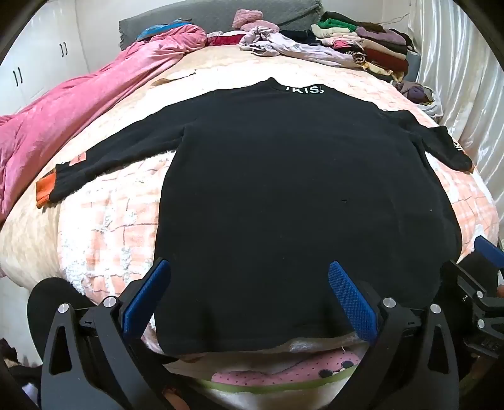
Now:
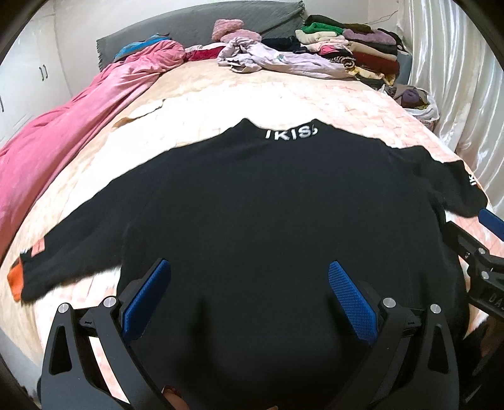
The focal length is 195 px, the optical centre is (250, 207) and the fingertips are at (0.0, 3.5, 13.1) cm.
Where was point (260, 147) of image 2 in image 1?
[282, 95]
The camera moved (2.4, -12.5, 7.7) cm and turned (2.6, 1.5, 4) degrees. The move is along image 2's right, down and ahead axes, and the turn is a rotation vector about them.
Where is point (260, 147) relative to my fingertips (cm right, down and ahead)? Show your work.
In image 1: (282, 95)
Lens distortion: too large to triangulate
Depth by eye ≈ 26.8 cm
Right of the camera ≈ 1.5 cm
Down from the camera ≈ -8.5 cm
Offset = (right, down, depth) - fingertips = (1.5, -8.5, 26.8) - (0.0, 3.5, 13.1) = (1.5, -12.0, 13.7) cm
Between the fingers? no
